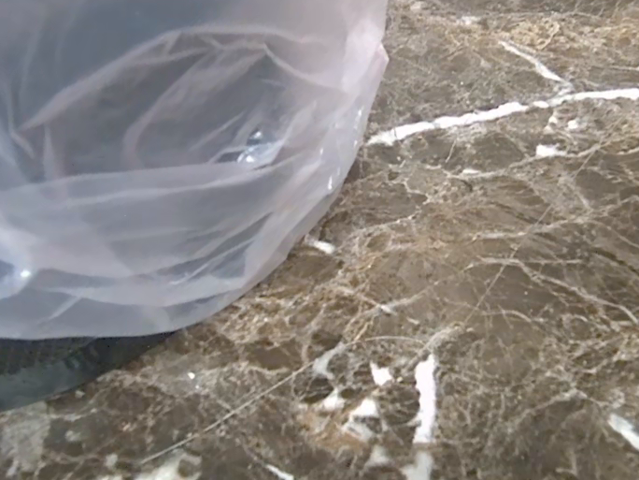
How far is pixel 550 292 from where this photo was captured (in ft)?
0.644

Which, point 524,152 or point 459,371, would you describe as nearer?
point 459,371

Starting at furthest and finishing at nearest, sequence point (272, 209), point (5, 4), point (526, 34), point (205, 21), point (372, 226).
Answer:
1. point (526, 34)
2. point (372, 226)
3. point (272, 209)
4. point (205, 21)
5. point (5, 4)

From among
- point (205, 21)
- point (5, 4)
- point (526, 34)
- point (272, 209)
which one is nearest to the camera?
point (5, 4)

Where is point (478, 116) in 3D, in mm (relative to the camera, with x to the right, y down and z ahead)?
(65, -46, 246)

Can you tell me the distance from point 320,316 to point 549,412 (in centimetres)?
7.3

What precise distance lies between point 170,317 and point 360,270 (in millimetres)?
62

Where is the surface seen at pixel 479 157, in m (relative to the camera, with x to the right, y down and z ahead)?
(0.062, -0.029, 0.233)

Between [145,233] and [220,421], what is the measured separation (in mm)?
61

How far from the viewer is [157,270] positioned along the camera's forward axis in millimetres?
154

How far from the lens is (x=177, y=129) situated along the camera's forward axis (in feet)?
0.421

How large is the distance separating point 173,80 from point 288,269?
9.7 cm

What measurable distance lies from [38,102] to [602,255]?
17.3 centimetres

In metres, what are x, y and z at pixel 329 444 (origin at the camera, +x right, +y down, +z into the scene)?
(0.004, 0.053, 0.172)

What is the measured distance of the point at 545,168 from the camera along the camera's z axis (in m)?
0.228

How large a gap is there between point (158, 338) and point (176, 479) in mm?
41

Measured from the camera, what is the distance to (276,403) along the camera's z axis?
0.180 meters

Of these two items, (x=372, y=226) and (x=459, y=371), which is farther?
(x=372, y=226)

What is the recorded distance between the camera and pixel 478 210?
218mm

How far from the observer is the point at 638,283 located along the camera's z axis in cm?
19.6

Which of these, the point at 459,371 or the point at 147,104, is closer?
the point at 147,104

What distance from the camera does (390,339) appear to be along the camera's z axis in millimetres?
190

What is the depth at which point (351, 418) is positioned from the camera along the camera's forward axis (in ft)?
0.577
